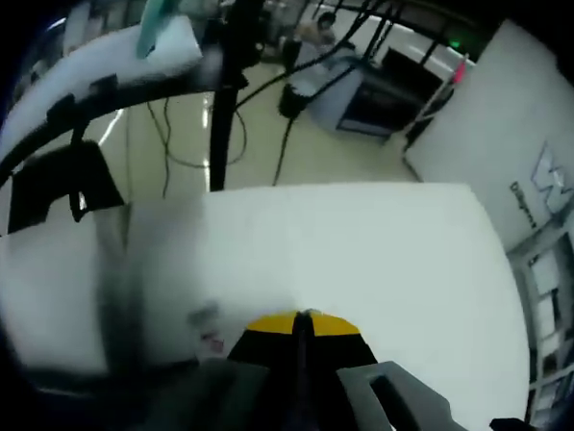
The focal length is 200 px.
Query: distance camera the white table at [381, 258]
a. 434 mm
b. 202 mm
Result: b
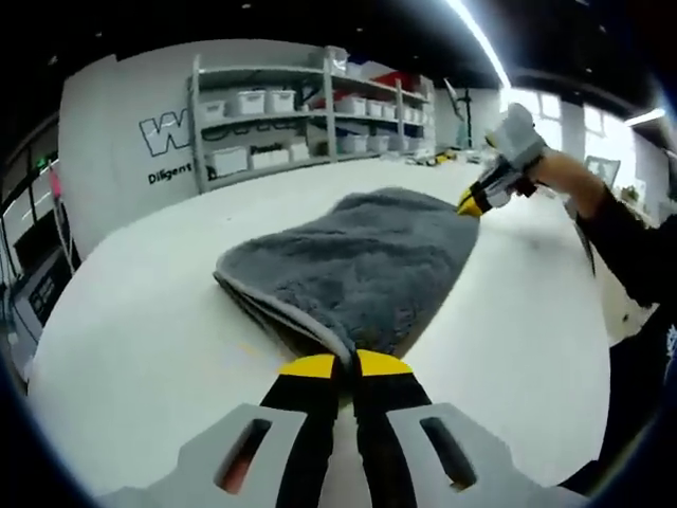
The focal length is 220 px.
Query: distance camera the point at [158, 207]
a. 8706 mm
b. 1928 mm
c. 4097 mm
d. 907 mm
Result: b
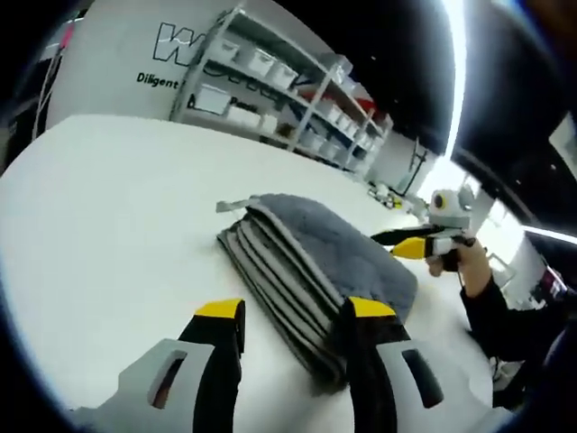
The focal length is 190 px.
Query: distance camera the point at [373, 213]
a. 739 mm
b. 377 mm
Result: a
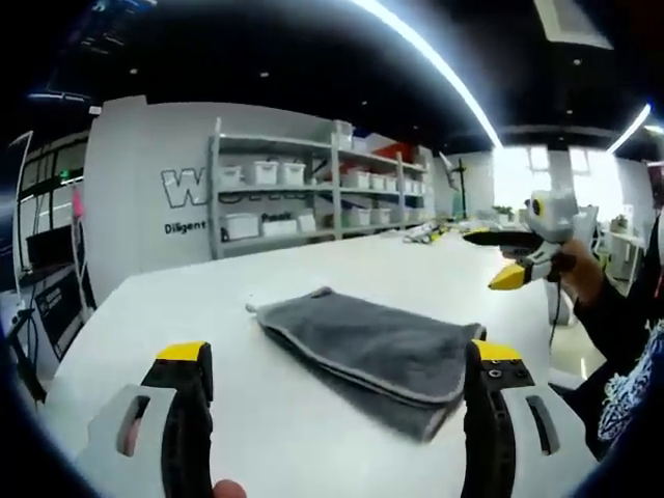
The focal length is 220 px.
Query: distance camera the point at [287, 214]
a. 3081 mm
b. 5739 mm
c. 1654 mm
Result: a
